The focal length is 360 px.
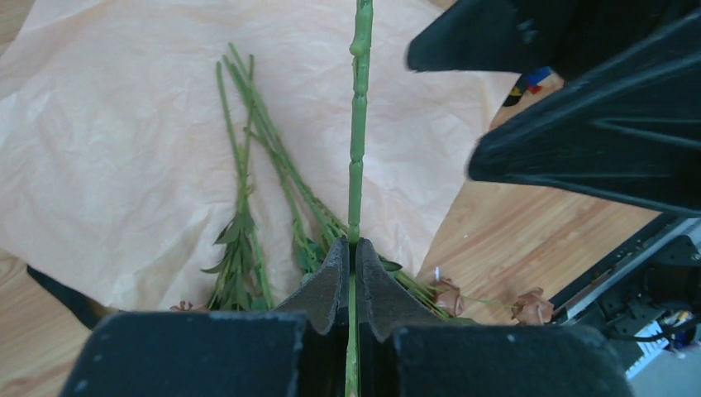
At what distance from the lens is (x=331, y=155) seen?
452 millimetres

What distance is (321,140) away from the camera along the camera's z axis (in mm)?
452

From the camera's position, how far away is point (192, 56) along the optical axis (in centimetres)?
43.6

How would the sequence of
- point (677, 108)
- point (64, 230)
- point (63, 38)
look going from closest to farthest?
point (677, 108) → point (64, 230) → point (63, 38)

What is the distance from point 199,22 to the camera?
445 millimetres

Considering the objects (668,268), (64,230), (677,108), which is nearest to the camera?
(677,108)

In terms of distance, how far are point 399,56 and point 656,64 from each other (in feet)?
1.43

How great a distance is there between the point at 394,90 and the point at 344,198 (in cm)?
16.2

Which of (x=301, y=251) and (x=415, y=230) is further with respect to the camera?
(x=415, y=230)

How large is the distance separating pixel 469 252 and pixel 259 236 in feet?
0.89

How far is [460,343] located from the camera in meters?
0.03

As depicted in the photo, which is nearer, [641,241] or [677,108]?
[677,108]

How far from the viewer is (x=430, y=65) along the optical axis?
16.9cm

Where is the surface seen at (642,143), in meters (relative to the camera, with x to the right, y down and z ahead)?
(0.086, -0.018, 0.107)

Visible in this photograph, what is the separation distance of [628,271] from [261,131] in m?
0.56

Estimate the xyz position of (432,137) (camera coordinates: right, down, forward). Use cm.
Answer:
(10.0, -8.5, 47.5)

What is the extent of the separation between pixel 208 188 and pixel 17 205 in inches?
7.39

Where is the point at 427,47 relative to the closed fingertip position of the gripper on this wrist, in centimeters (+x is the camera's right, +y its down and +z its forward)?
(3.4, -8.8, 1.3)

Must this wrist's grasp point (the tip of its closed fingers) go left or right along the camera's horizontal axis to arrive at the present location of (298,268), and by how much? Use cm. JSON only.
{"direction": "left", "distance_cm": 6.9}

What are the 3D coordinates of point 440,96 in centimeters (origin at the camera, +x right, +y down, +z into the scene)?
(11.4, -14.5, 48.9)

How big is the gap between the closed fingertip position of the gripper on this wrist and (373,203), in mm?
311

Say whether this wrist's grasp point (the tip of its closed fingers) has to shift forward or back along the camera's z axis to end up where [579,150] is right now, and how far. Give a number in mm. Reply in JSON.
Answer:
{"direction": "back", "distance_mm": 42}

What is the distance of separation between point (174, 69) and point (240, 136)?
0.370 feet

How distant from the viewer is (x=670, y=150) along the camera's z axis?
0.11 meters

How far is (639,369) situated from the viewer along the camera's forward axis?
506 mm

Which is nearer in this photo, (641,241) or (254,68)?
(254,68)

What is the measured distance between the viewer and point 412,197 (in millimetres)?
470
